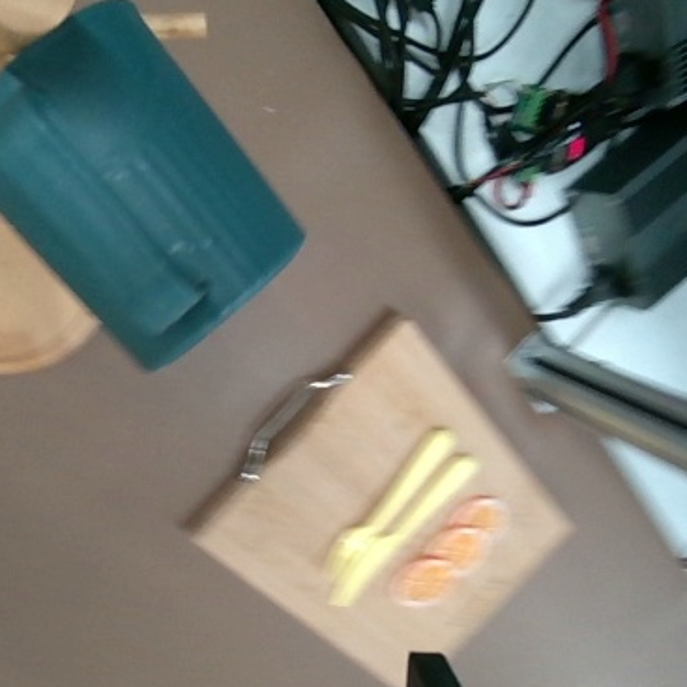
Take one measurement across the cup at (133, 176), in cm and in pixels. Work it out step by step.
Real span ≈ 7.3 cm
Opposite edges: (41, 257), (211, 110)
Apparent span = √((211 - 41)² + (257 - 110)²) = 225 px
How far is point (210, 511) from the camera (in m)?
0.57
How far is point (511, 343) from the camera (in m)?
0.63
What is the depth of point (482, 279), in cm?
59.3
